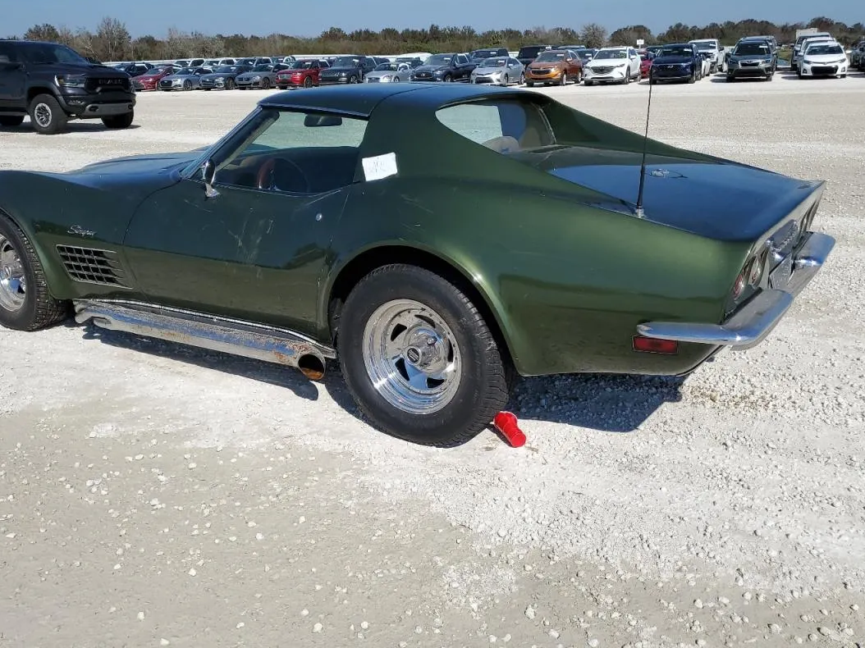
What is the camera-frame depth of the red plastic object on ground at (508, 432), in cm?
340.8
